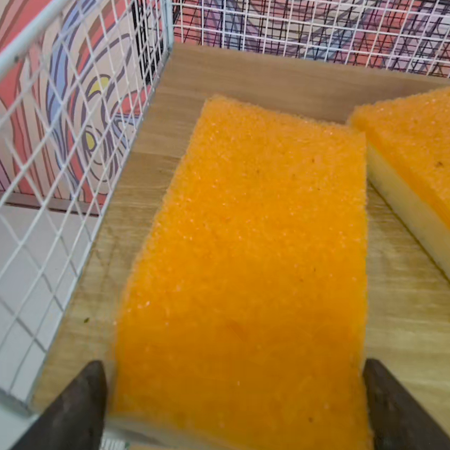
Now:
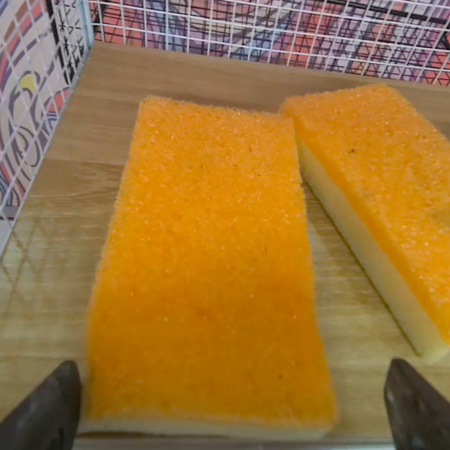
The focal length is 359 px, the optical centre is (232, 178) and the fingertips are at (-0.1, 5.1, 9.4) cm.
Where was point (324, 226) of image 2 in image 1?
[407, 246]
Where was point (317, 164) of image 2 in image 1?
[399, 180]
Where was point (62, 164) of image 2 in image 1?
[148, 157]
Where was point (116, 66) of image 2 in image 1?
[195, 66]
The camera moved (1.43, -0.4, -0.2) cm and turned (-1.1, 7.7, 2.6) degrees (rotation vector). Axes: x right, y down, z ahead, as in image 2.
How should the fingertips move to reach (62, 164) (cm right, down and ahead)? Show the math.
Match in image 1: (148, 157)
Lens distortion: small
Without the rotation = (148, 157) rotated by (1.1, -7.7, -2.6) degrees = (94, 154)
Shift in x = 94 − 62 = 32 px
Pixels from centre = 94 − 232 = -138 px
Depth = (focal length × move right − pixels from centre × move ahead) / shift = (359 × 1.43 − (-138) × (-0.2)) / 32 = (513.37 − 27.6) / 32 = 485.77 / 32 = 15.2 cm
Right of the camera = (x − centre x) × depth / focal length = (62 − 232) × 15.2 / 359 = -7.2 cm
Down from the camera = (y − centre y) × depth / focal length = (164 − 178) × 15.2 / 359 = -0.6 cm
Offset = (right, down, depth) − fingertips = (-7.2, -0.6, 15.2) − (-0.1, 5.1, 9.4) = (-7.1, -5.7, 5.8) cm
Between the fingers? no
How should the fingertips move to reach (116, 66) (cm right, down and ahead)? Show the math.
Match in image 1: (195, 66)
Lens distortion: small, but non-square pixels can throw off triangulation
Depth ≈ 20.7 cm
Right of the camera ≈ -6.7 cm
Down from the camera ≈ -6.1 cm
Offset = (right, down, depth) − fingertips = (-6.7, -6.1, 20.7) − (-0.1, 5.1, 9.4) = (-6.6, -11.2, 11.3) cm
Between the fingers? no
